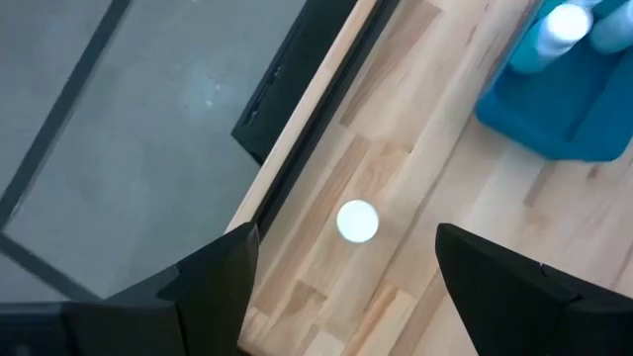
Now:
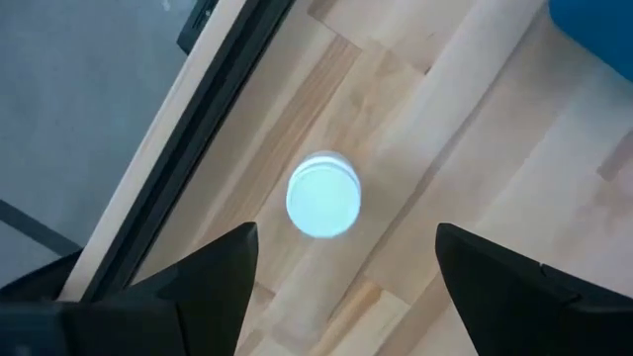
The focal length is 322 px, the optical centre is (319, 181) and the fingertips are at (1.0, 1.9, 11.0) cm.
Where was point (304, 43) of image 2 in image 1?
[338, 139]
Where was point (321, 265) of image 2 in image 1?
[357, 274]
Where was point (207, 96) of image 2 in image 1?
[289, 166]
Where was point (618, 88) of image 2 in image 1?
[525, 153]
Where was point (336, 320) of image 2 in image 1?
[369, 314]
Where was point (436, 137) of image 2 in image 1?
[421, 188]
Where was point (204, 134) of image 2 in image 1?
[285, 191]
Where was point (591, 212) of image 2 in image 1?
[525, 228]
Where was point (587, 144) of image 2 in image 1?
[513, 187]
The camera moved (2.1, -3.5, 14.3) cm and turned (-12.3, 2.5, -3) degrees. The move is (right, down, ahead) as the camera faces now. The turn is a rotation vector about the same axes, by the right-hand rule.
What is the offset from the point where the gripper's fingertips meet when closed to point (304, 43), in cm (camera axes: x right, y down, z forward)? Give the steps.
Same point in image 1: (338, 139)
Lens distortion: small
Corrected for the turn = (338, 139) rotated by (12.3, -2.5, 3) degrees = (329, 66)
Disparity in x = 329 − 304 = 25 px
Pixels from centre = 329 − 319 = 10 px
Depth = (focal length × move right − pixels from centre × move ahead) ÷ disparity = (322 × 2.1 − 10 × 14.3) ÷ 25 = (676.2 − 143) ÷ 25 = 533.2 ÷ 25 = 21.3 cm
Right of the camera = (x − centre x) × depth ÷ focal length = (304 − 319) × 21.3 ÷ 322 = -1.0 cm
Down from the camera = (y − centre y) × depth ÷ focal length = (43 − 181) × 21.3 ÷ 322 = -9.1 cm
Offset = (right, down, depth) − fingertips = (-1.0, -9.1, 21.3) − (1.0, 1.9, 11.0) = (-2.0, -11.0, 10.3) cm
If I closed now, would that point be between the fingertips? no
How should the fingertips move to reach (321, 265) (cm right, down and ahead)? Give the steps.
Same point in image 1: (357, 274)
Lens distortion: small
Corrected for the turn = (357, 274) rotated by (12.3, -2.5, 3) degrees = (339, 204)
Disparity in y = 204 − 265 = -61 px
Pixels from centre = 204 − 181 = 23 px
Depth = (focal length × move down − pixels from centre × move ahead) ÷ disparity = (322 × (-3.5) − 23 × 14.3) ÷ (-61) = (-1127 − 328.9) ÷ (-61) = -1455.9 ÷ (-61) = 23.9 cm
Right of the camera = (x − centre x) × depth ÷ focal length = (321 − 319) × 23.9 ÷ 322 = 0.1 cm
Down from the camera = (y − centre y) × depth ÷ focal length = (265 − 181) × 23.9 ÷ 322 = 6.2 cm
Offset = (right, down, depth) − fingertips = (0.1, 6.2, 23.9) − (1.0, 1.9, 11.0) = (-0.9, 4.3, 12.9) cm
If I closed now, would that point be between the fingertips? no
